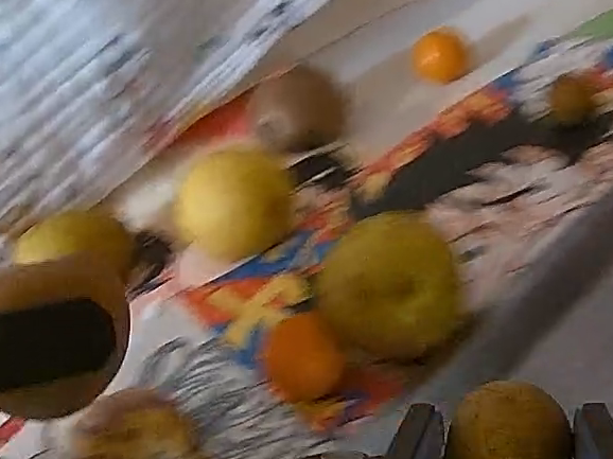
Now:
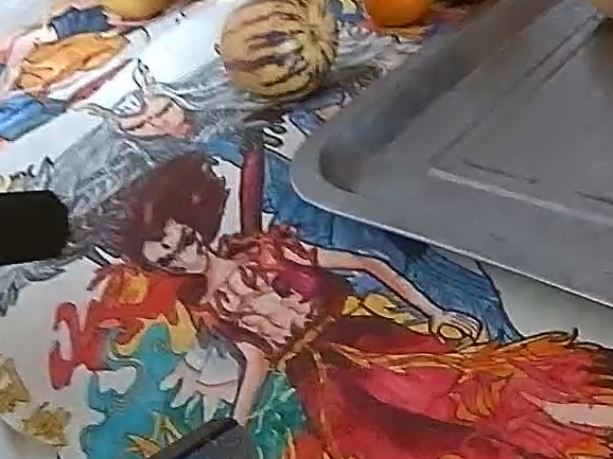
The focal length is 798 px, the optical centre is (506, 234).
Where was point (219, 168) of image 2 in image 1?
out of view
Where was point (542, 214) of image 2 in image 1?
out of view
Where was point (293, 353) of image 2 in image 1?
out of view
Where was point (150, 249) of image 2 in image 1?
out of view
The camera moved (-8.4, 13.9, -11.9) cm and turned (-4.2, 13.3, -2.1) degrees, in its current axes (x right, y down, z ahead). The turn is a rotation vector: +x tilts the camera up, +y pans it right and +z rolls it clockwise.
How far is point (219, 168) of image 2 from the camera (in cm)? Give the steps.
Match in image 1: out of view, so can't triangulate
Estimated depth: about 28.9 cm
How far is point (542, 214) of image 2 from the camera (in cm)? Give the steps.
Match in image 1: out of view, so can't triangulate
Estimated depth: about 25.9 cm
